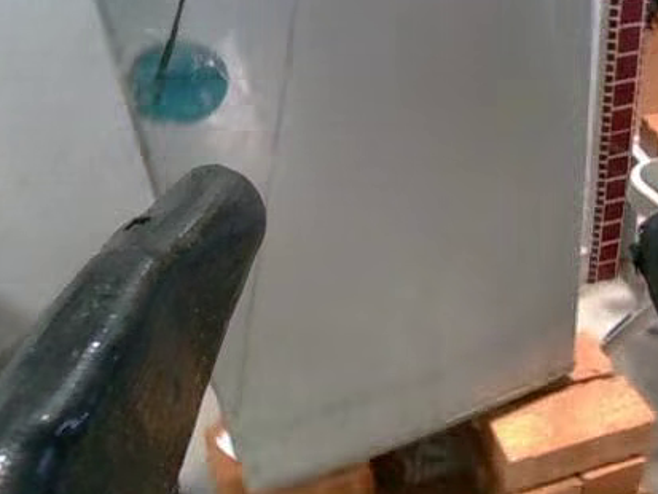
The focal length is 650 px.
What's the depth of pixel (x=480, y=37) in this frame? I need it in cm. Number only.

56.2

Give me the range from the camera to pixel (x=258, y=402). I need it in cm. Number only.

70.9

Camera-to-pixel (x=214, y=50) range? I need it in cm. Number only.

50.4

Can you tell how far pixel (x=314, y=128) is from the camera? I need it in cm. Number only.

56.0

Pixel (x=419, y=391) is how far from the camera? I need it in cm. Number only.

77.4

